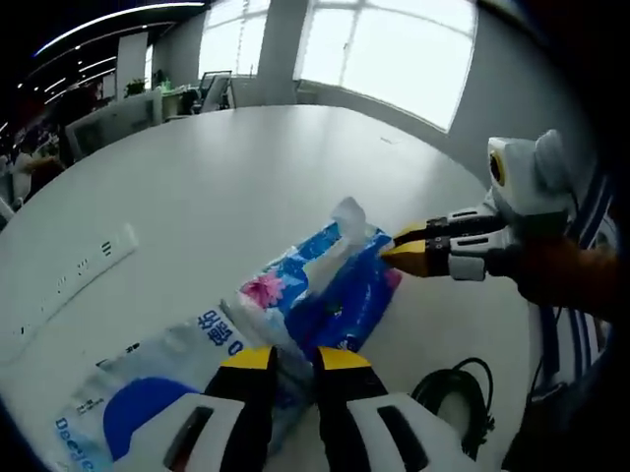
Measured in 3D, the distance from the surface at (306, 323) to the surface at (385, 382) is 10 cm.
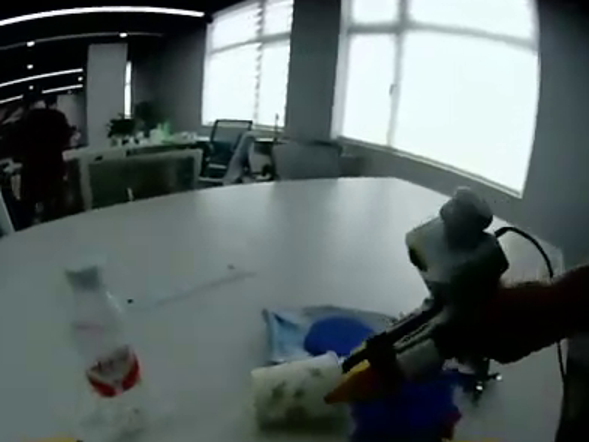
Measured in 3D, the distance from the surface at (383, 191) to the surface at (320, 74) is 244 cm.
